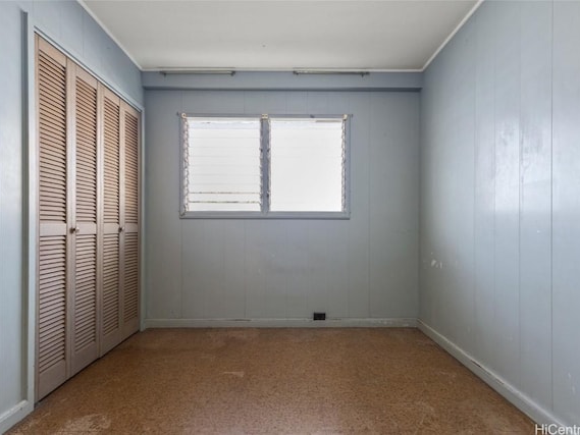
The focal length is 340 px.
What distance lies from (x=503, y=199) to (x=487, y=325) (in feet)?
2.88

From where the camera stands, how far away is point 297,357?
9.07 feet

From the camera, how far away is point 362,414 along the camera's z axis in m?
1.96

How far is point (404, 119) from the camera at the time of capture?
3.57 meters

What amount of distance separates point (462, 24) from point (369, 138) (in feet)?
4.13

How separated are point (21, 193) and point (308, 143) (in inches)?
97.9

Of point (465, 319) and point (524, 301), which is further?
point (465, 319)

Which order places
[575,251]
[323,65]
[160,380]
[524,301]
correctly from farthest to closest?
1. [323,65]
2. [160,380]
3. [524,301]
4. [575,251]

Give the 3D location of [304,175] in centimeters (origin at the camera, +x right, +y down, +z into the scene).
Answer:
(15, -44, 357)

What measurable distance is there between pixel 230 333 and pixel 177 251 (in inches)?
39.9

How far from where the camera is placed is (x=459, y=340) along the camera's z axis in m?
2.69

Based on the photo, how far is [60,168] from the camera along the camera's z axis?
223 centimetres

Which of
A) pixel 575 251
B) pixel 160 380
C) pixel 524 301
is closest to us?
pixel 575 251

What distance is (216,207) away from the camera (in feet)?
11.7

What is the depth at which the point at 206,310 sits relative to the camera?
353 centimetres

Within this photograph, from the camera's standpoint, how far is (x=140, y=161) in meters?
3.43

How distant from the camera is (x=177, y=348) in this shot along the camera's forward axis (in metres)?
2.95

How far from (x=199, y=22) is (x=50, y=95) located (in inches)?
47.4

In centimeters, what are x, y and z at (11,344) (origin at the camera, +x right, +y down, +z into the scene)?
(-149, 68, 181)

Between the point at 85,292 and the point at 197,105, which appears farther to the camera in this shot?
the point at 197,105

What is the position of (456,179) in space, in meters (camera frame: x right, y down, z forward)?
(1.38, -0.31, 2.77)

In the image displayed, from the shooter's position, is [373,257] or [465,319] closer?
[465,319]

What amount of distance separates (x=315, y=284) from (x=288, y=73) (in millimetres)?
2205
